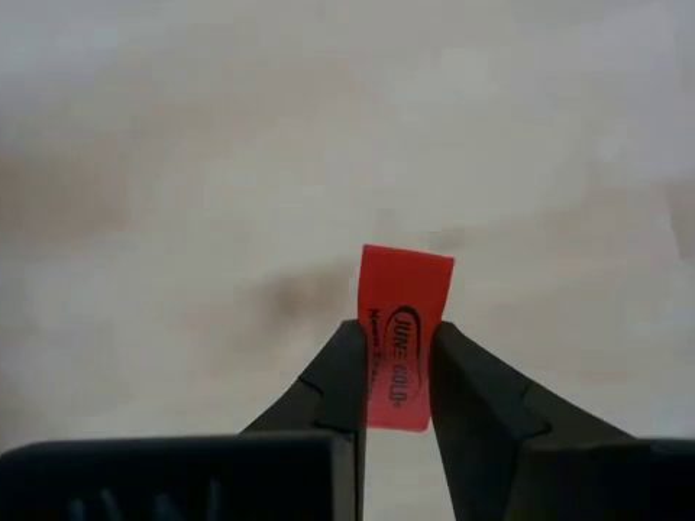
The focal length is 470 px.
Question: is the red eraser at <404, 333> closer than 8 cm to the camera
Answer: no

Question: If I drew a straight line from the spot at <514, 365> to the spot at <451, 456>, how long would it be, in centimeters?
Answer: about 18.8 cm

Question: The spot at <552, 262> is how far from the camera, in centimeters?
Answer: about 25.1 cm

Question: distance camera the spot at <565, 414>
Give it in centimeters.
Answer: about 6.4 cm

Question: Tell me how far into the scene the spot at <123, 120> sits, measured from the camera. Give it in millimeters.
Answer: about 255 mm

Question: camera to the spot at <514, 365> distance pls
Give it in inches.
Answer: about 9.9 in

